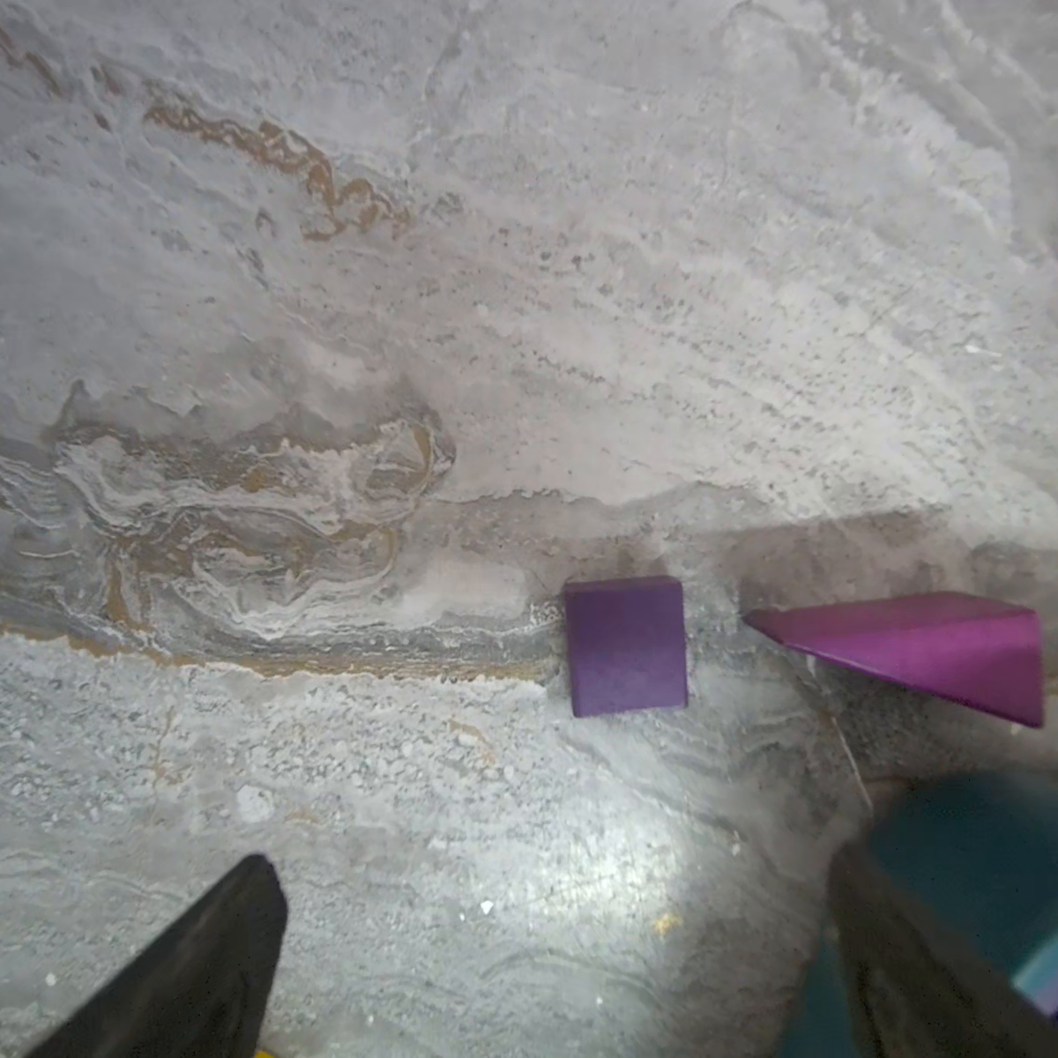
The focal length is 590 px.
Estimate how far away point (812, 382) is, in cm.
15.5
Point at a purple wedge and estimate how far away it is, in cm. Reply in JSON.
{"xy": [930, 649], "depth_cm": 13.1}
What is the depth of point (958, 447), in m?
0.156
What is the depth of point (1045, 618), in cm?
16.0
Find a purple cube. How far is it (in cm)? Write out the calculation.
Pixel: (628, 644)
Opposite edges: (621, 579), (631, 710)
Span in the image = √((631 - 621)² + (710 - 579)²) = 131 px
Real span ≈ 3.0 cm
Depth = focal length × real span / span in the image = 590 × 3.0 / 131 = 13.5 cm
